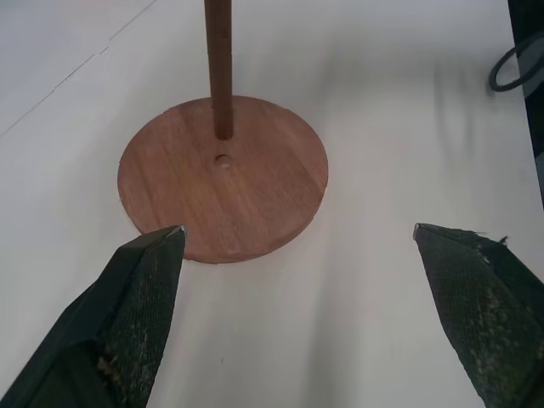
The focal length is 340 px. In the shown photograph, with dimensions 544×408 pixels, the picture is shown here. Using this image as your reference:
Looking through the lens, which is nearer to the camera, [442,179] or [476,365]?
[476,365]

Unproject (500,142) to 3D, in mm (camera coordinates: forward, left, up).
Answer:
(256, -176, 49)

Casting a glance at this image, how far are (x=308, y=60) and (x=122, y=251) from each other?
0.290 m

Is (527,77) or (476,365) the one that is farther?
(527,77)

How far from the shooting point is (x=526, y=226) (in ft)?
0.703

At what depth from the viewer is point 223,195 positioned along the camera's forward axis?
213 millimetres

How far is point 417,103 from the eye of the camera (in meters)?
0.282

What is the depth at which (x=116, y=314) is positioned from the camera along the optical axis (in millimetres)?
60

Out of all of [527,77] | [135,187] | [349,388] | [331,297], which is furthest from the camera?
[527,77]

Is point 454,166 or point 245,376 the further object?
point 454,166

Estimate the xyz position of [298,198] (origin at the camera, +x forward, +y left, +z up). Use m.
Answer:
(0.213, -0.017, 0.004)

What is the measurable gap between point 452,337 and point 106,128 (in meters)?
0.270

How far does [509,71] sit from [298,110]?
7.94 inches

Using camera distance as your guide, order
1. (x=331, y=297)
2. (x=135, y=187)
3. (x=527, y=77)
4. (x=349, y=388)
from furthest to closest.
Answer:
1. (x=527, y=77)
2. (x=135, y=187)
3. (x=331, y=297)
4. (x=349, y=388)

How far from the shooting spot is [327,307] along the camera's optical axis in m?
0.185

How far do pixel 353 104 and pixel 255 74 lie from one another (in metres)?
0.092

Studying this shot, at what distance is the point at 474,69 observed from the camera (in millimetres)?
309

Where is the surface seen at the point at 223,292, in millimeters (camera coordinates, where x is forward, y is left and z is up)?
(190, 27, -50)

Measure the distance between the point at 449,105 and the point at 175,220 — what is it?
240 millimetres

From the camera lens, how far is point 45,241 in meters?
0.207

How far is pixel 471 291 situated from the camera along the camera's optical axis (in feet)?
0.241

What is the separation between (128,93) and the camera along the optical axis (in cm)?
28.9

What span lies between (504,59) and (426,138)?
139mm
